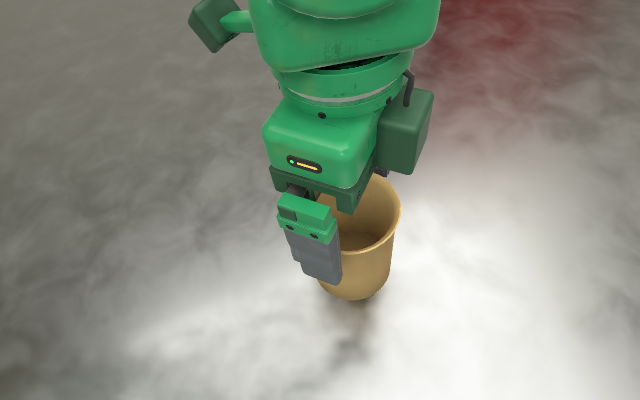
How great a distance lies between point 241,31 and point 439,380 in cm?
29.8

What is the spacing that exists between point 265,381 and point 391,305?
12.9 centimetres

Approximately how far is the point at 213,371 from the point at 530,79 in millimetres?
513

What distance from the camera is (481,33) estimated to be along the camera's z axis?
0.578 meters

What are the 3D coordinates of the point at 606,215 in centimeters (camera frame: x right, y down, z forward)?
(28.7, 1.6, 38.8)

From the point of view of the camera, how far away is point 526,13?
0.596 meters

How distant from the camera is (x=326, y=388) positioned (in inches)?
12.67

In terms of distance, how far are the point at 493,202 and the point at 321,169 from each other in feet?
0.954

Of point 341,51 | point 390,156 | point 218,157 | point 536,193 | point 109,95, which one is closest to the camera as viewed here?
point 341,51

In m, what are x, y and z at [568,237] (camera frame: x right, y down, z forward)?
(0.243, 0.037, 0.378)

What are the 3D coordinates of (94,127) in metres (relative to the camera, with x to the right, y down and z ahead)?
(-0.315, -0.101, 0.540)

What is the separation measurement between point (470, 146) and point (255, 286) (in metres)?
0.293

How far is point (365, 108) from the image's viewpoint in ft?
0.577

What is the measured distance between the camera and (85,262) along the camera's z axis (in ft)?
1.361

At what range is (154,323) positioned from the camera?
1.209 feet

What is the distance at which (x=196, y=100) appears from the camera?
55.3cm

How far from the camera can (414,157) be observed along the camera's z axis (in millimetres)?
200

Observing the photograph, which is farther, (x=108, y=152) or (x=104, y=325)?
(x=108, y=152)

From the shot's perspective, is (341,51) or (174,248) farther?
(174,248)

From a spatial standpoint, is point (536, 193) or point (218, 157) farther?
point (218, 157)

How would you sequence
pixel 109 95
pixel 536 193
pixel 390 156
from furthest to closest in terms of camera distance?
1. pixel 109 95
2. pixel 536 193
3. pixel 390 156

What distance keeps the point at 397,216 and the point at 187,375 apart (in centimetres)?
22.9

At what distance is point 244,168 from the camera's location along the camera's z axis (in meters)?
0.470
